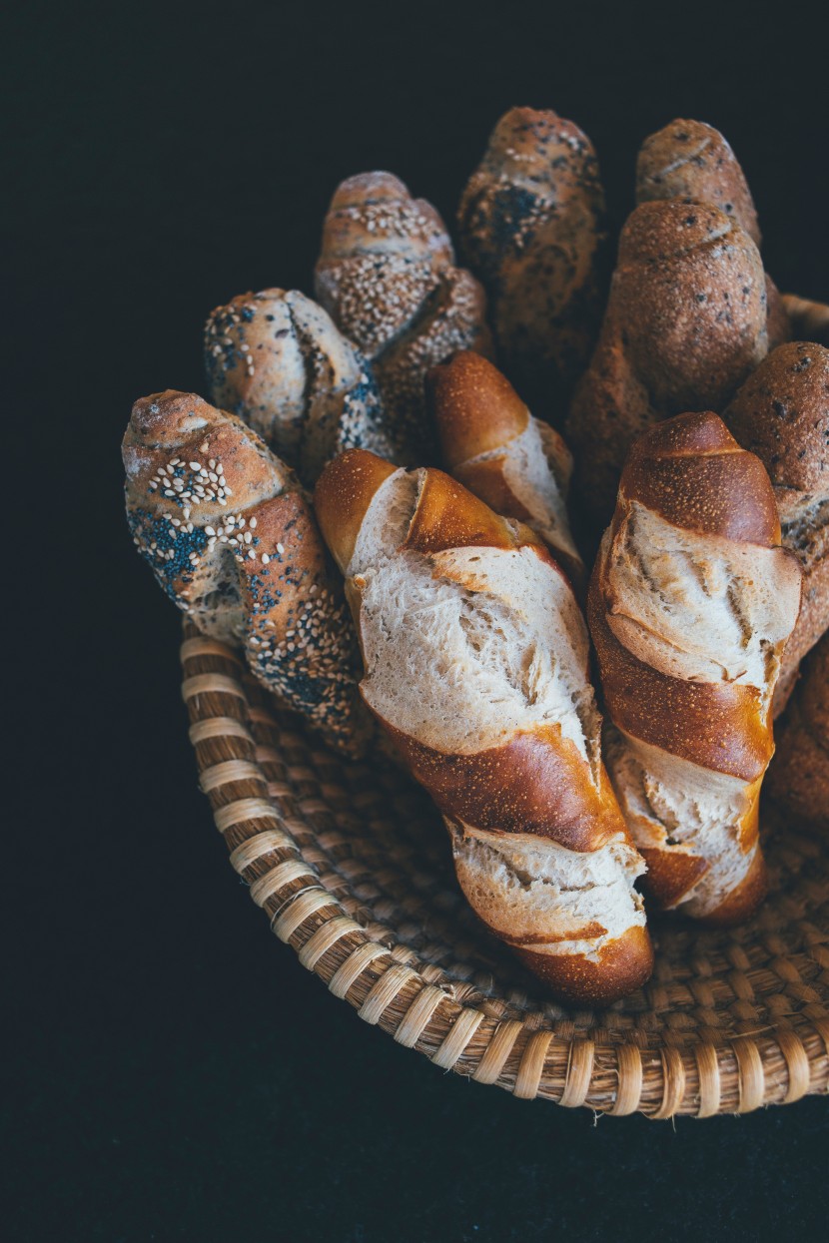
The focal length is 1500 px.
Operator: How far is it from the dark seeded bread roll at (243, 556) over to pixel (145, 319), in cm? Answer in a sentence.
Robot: A straight line from the dark seeded bread roll at (243, 556) to pixel (145, 319) would be 18.3 cm long.
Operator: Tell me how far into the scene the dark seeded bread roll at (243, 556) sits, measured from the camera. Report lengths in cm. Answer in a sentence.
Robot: Looking through the camera, the dark seeded bread roll at (243, 556) is about 44.6 cm away.
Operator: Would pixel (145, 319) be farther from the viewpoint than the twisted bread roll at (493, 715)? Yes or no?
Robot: Yes
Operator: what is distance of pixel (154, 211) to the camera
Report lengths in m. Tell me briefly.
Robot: Looking through the camera, pixel (154, 211) is about 0.592 m away.
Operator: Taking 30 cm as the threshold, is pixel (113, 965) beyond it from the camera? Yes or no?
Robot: Yes
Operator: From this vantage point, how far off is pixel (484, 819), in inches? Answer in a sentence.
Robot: Seen from the camera, pixel (484, 819) lies at a depth of 16.8 in.
